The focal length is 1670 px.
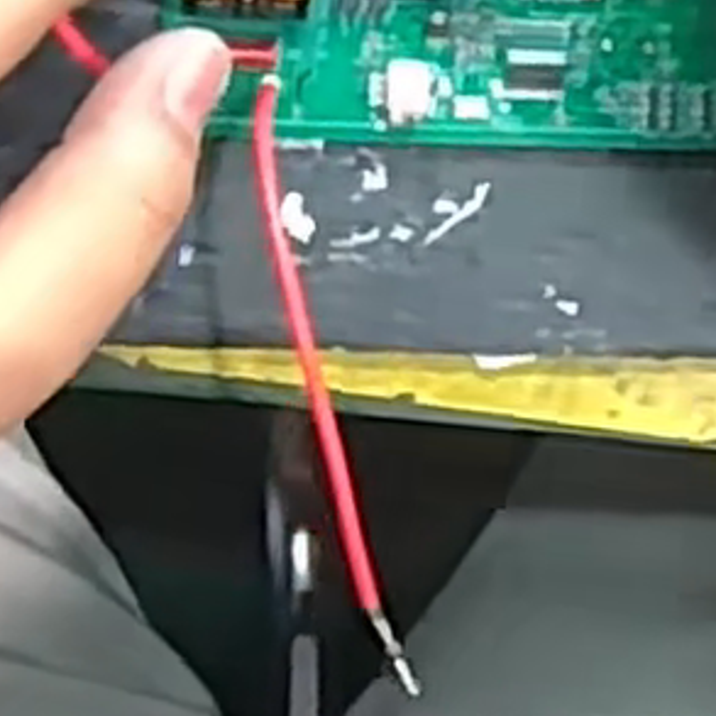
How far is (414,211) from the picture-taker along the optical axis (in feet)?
0.955

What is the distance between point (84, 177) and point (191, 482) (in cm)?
72.2

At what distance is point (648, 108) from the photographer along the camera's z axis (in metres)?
0.290

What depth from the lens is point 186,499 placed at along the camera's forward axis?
37.61 inches

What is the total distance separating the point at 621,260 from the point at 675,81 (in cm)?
3.3

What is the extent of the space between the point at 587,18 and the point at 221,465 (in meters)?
0.693

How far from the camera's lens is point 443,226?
29.2 centimetres

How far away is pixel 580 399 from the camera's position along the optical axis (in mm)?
301

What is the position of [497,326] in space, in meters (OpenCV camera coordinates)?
(0.025, -0.006, 0.295)

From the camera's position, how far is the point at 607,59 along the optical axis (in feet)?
0.944

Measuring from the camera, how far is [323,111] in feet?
0.937

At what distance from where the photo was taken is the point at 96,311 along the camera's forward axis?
249 millimetres

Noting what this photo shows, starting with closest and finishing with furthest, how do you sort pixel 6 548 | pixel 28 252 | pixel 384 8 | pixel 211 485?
1. pixel 28 252
2. pixel 384 8
3. pixel 6 548
4. pixel 211 485

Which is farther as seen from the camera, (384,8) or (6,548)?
(6,548)

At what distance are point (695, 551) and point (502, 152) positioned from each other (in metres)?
0.248

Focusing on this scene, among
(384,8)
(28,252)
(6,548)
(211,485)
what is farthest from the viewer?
(211,485)

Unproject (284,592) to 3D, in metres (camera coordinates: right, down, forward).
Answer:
(-0.041, 0.133, 0.966)

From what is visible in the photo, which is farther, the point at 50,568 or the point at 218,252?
the point at 50,568

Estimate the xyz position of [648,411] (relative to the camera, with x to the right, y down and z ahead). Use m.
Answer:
(0.053, 0.010, 0.303)

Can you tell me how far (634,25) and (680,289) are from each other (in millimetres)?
48

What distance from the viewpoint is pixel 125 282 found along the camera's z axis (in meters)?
0.250

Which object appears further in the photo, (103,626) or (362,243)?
(103,626)

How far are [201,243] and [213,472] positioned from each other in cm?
67.6
